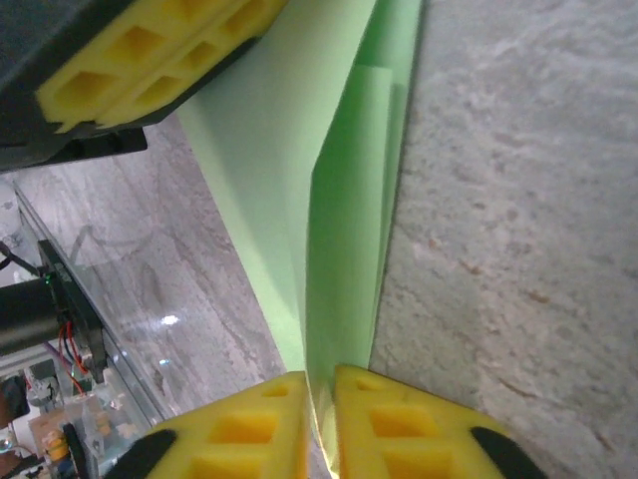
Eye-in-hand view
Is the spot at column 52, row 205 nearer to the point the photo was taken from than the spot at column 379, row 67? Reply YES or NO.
NO
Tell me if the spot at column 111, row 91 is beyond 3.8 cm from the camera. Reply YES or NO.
YES
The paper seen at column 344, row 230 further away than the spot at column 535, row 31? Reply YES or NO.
YES
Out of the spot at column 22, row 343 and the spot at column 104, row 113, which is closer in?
the spot at column 104, row 113
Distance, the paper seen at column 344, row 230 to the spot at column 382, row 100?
~2.7 cm
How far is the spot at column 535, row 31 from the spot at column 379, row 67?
~2.5 cm
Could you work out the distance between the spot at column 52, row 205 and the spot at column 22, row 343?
~13.0 cm
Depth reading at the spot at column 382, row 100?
~6.8 cm
